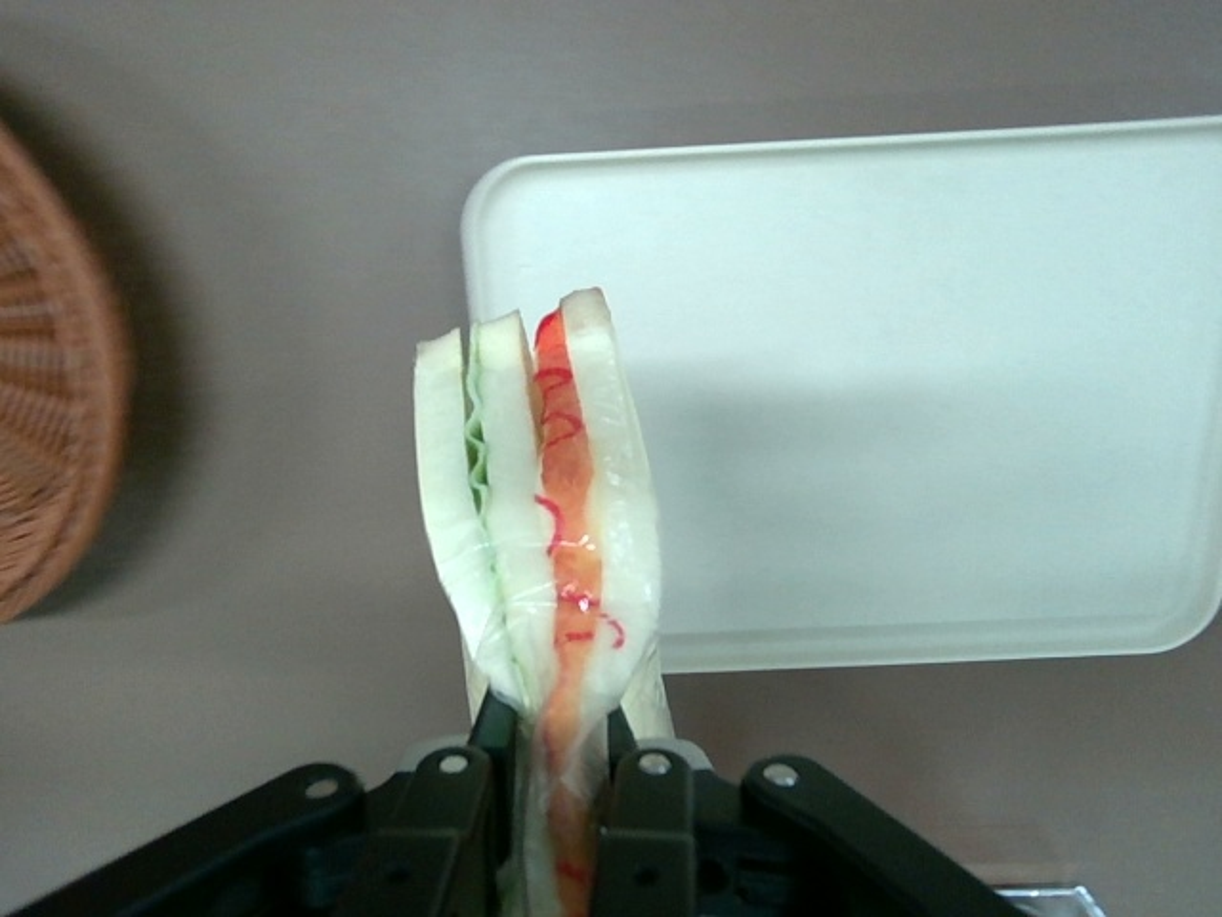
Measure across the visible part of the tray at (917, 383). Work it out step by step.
Real size ≈ 26.9 cm
Opposite edges: (839, 140), (869, 663)
Apparent size = √((869 - 839)² + (663 - 140)²) = 524 px
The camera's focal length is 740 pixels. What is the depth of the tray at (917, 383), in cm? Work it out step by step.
Depth = focal length · real size / apparent size = 740 · 26.9 / 524 = 38.0 cm
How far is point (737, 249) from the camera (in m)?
0.35
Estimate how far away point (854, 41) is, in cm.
32.7
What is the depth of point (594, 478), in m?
0.16
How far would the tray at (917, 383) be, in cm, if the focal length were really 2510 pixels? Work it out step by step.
Depth = focal length · real size / apparent size = 2510 · 26.9 / 524 = 128.9 cm
